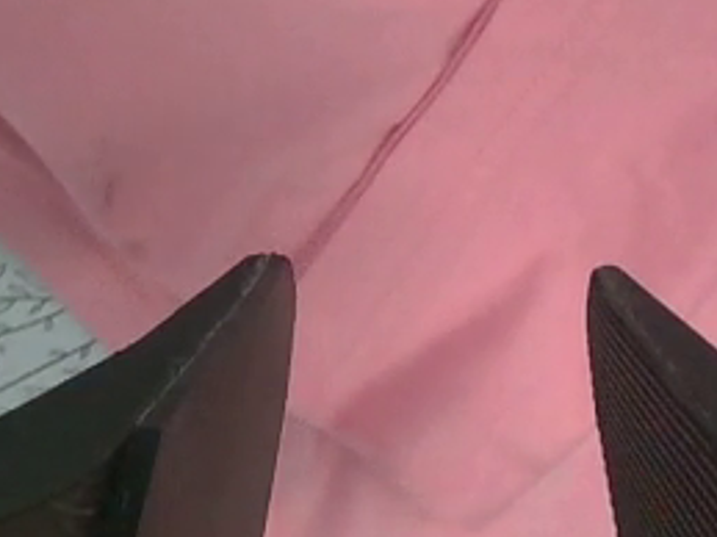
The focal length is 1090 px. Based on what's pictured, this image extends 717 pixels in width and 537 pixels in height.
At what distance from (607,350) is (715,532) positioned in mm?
51

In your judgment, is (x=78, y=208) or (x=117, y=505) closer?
(x=117, y=505)

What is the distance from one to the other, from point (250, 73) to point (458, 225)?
5.5 centimetres

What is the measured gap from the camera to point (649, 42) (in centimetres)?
22.3

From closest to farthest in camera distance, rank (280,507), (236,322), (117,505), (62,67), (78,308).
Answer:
1. (117,505)
2. (236,322)
3. (62,67)
4. (78,308)
5. (280,507)

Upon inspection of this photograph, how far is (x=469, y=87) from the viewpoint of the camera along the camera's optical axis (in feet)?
0.73

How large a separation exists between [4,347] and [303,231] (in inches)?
2.59

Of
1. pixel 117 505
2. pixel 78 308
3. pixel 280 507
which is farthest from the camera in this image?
pixel 280 507

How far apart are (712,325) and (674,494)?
0.17 metres

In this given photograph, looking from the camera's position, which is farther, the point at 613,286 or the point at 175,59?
the point at 175,59

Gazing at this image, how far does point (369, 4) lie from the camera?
214 millimetres

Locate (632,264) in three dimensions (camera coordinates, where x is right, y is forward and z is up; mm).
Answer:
(62, 241, 1)

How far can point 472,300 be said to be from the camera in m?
0.24

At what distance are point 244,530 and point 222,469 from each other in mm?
16

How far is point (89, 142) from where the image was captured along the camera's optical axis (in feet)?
0.71

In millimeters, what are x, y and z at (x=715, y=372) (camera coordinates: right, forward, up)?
(34, 101, -10)

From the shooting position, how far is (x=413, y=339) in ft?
0.79

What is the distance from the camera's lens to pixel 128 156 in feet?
0.72

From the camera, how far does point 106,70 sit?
0.21 metres

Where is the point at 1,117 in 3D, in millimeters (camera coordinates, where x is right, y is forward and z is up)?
(-67, 209, 29)

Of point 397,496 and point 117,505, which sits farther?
point 397,496

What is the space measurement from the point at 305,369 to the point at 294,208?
0.04 m

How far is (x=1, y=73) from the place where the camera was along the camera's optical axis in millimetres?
202
